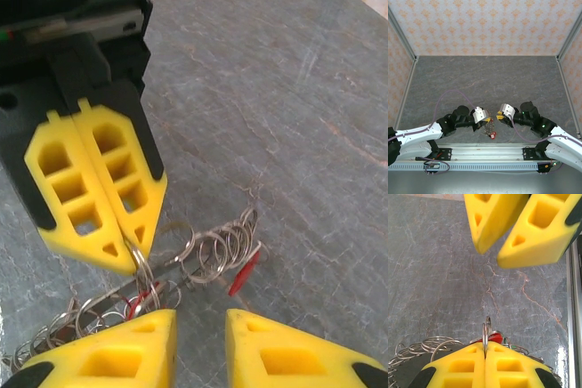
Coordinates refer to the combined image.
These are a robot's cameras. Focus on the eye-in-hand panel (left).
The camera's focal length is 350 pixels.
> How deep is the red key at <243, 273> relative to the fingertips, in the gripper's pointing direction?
~16.3 centimeters
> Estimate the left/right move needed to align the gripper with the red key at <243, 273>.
Right by 3.4 centimeters
